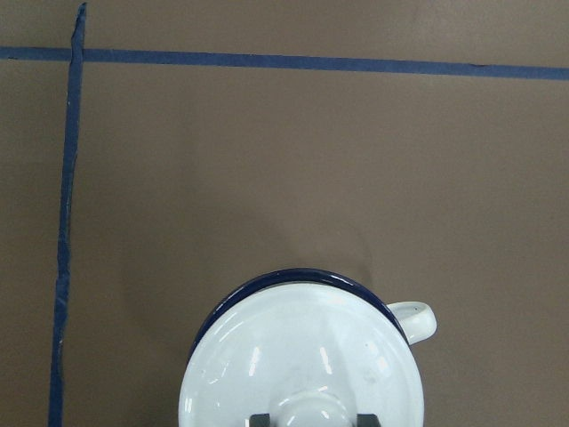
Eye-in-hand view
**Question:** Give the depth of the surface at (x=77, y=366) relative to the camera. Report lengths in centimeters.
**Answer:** around 29.0 centimeters

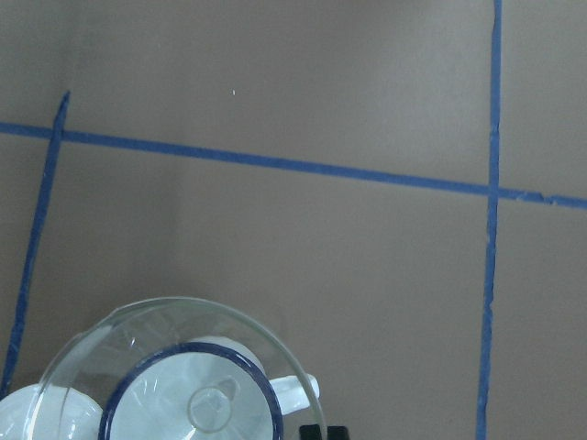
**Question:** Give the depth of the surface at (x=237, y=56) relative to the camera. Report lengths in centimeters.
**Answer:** around 39.6 centimeters

